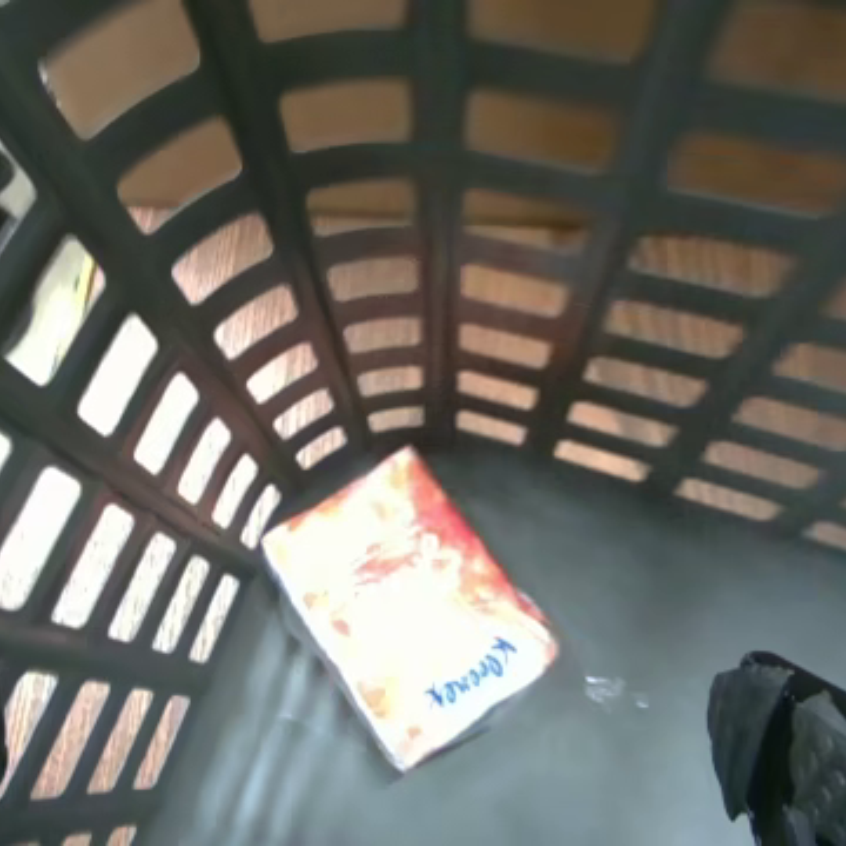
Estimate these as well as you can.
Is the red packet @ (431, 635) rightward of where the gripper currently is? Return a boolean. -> true
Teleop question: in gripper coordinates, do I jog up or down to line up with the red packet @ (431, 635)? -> down
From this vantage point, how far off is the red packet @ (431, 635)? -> 20.7 centimeters
